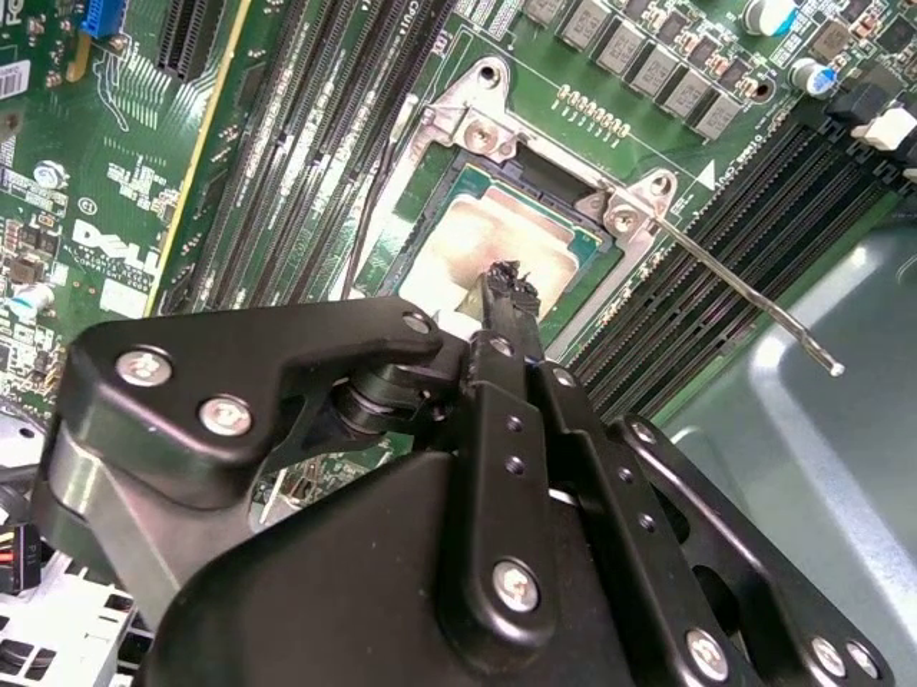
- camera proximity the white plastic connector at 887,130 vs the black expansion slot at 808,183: the white plastic connector
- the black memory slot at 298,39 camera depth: 5.3 inches
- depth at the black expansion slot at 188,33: 5.0 inches
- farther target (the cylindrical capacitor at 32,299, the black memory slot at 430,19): the cylindrical capacitor
